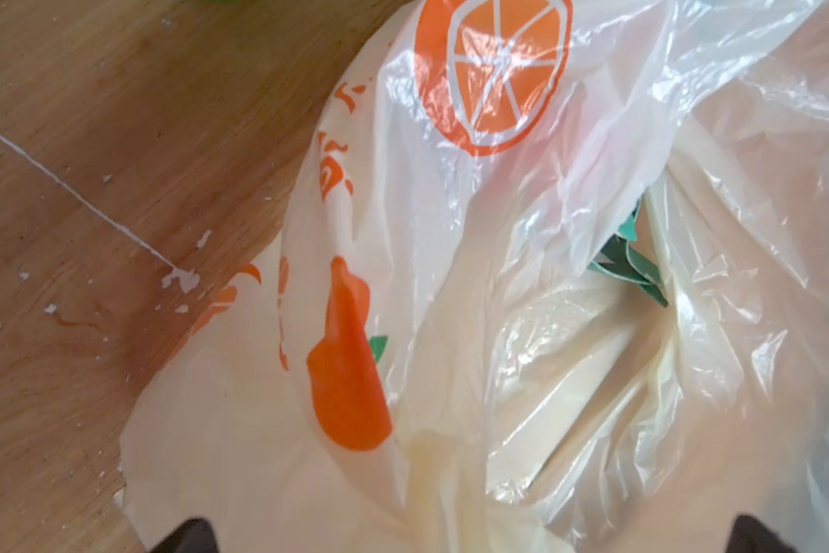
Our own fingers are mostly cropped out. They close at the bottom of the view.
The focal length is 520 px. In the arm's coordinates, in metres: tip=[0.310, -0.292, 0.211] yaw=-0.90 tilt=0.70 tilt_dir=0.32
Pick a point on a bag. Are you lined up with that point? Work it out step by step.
Bag: at (676, 285)
Going straight down, the gripper lands at: (361, 420)
Offset right in the picture: about 0.153 m
Offset up in the picture: about 0.066 m
Picture right, in the arm's axes = (cos(yaw), sin(yaw)) = (cos(-0.90), sin(-0.90)) = (0.622, -0.783)
Picture up, in the arm's axes = (-sin(yaw), cos(yaw)) = (0.783, 0.622)
Move = offset right * picture right + offset up * picture up = 0.153 * (0.622, -0.783) + 0.066 * (0.783, 0.622) = (0.147, -0.079) m
Target = tip + move = (0.310, -0.292) + (0.147, -0.079) = (0.457, -0.371) m
Length of the move = sqrt(0.147^2 + (-0.079)^2) = 0.167 m
Lined up (within 0.02 m)? 0.167 >= 0.02, so no
